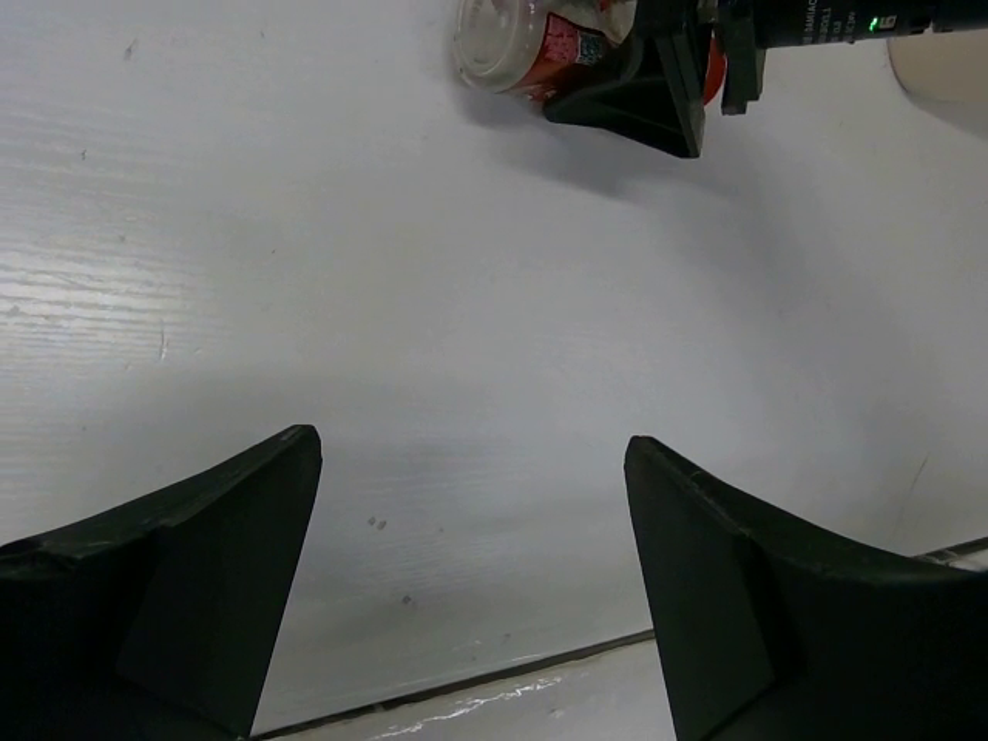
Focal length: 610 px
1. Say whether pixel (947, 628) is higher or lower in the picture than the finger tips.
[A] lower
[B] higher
A
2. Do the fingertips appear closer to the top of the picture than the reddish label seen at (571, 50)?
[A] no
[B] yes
A
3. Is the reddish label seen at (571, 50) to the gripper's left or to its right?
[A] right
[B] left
A
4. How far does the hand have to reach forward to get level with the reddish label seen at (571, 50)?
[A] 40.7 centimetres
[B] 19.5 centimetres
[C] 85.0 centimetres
B
